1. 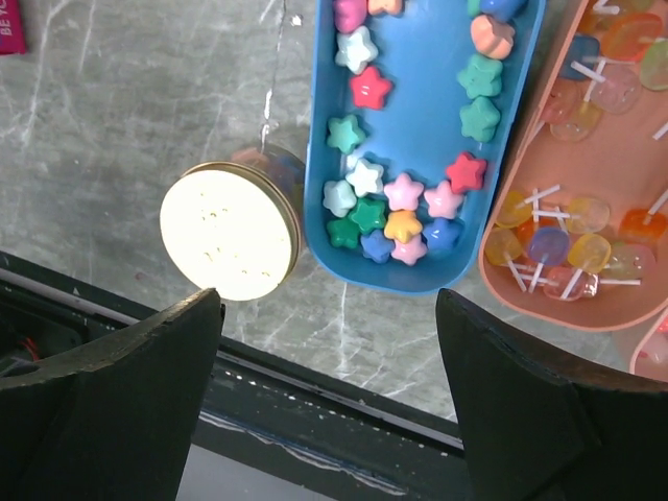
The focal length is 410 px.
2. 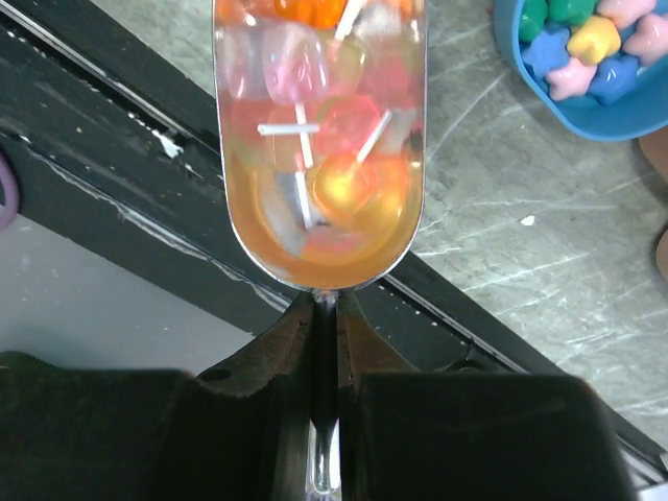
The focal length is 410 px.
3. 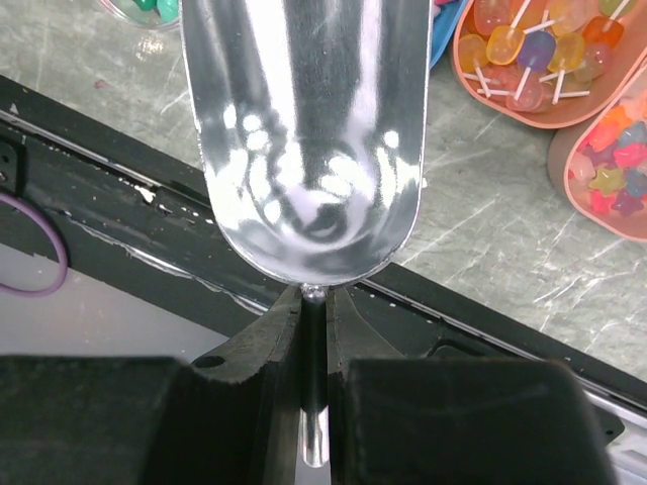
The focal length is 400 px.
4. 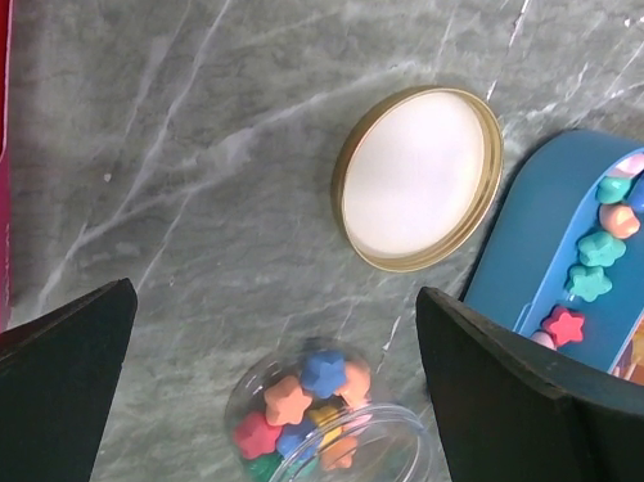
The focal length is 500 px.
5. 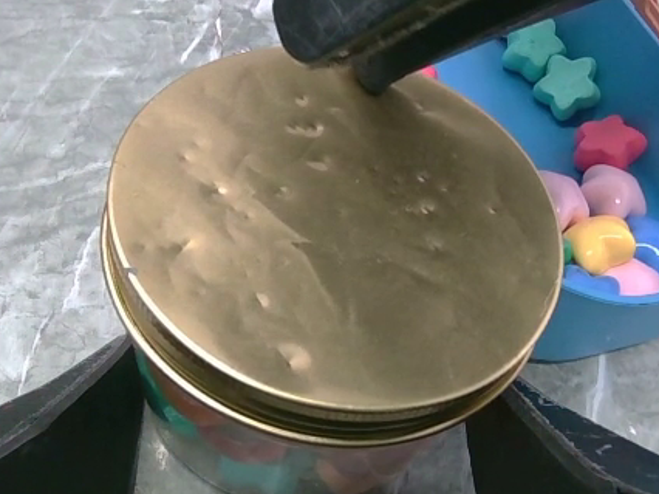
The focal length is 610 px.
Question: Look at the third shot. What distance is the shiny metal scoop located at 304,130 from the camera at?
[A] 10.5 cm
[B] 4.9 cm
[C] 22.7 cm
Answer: [A]

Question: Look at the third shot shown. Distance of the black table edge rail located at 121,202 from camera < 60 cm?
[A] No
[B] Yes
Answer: [B]

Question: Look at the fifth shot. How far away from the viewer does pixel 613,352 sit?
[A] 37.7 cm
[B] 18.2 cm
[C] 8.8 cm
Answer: [B]

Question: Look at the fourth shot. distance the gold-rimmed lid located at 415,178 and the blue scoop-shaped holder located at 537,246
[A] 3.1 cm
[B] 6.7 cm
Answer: [B]

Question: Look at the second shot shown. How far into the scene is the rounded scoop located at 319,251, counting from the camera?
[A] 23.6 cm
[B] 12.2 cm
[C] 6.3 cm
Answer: [B]

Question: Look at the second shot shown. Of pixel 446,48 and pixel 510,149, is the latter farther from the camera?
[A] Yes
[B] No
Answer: [A]

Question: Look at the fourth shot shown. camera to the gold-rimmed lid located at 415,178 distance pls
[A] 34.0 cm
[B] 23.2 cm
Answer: [B]

